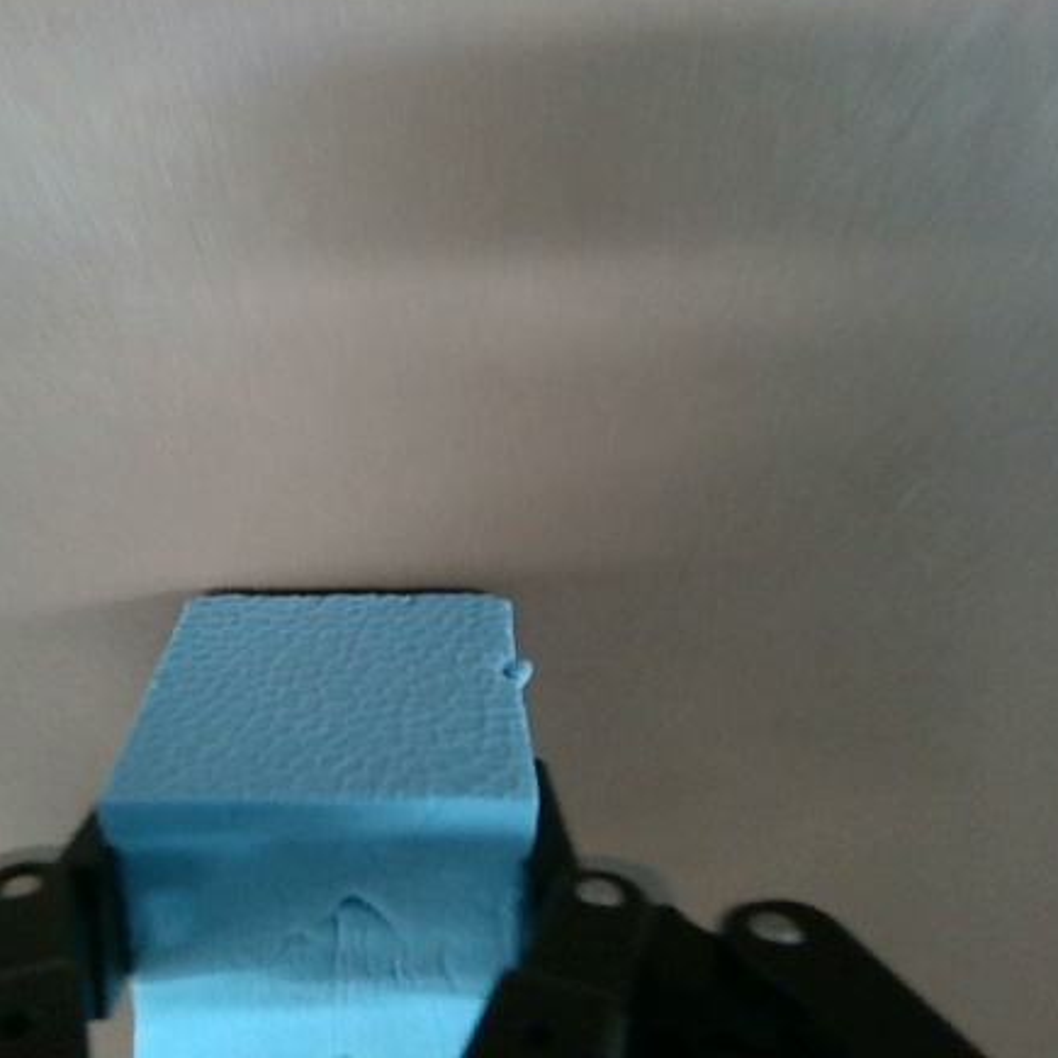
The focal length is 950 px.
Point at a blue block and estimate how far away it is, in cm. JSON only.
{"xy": [319, 803], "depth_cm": 12.5}
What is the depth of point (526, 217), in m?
0.149
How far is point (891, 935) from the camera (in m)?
0.187
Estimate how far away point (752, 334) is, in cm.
15.3
